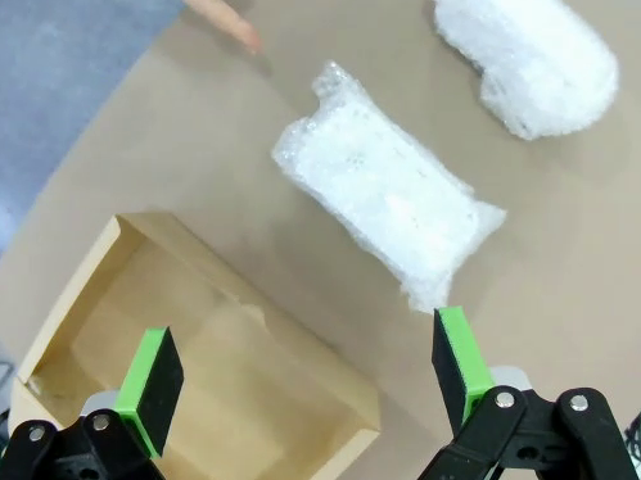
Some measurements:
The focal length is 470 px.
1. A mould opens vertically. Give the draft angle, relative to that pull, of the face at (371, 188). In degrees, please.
88°
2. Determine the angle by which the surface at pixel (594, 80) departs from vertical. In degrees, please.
85°
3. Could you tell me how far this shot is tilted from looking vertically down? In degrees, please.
7°
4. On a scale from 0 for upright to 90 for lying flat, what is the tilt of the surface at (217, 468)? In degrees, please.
87°
